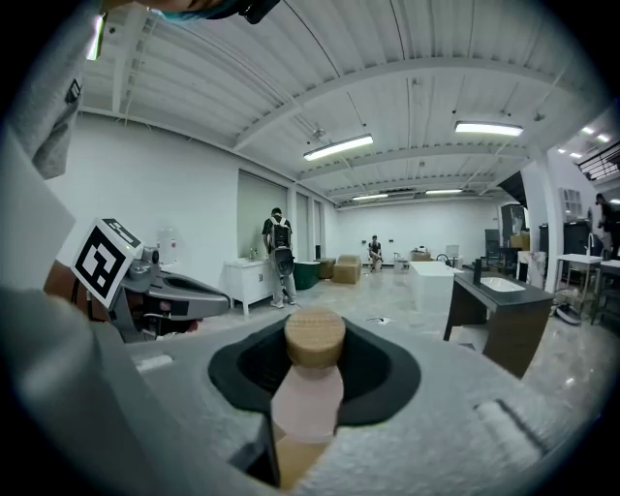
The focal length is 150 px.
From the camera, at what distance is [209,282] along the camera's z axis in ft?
6.478

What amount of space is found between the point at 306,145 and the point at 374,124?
1.290 meters

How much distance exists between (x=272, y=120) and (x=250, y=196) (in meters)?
1.610

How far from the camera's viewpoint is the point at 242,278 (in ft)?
6.679

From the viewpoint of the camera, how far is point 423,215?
451.0 cm

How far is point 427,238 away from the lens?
4.485 meters

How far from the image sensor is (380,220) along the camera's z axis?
17.382 feet

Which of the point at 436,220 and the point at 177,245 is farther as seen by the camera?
the point at 436,220

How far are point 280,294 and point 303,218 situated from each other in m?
2.742

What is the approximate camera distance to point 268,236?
2367mm

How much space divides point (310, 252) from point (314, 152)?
3.098 meters

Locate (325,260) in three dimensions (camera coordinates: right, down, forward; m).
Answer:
(0.305, 0.499, 4.350)

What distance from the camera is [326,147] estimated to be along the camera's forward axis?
2124 millimetres

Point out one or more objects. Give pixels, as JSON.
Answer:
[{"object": "wooden cap", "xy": [315, 339]}]

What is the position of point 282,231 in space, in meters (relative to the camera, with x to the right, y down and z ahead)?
(-0.520, -0.200, 2.311)

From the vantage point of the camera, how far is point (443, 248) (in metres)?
4.197

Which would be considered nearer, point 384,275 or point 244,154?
point 244,154

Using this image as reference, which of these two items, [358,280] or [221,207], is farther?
[358,280]
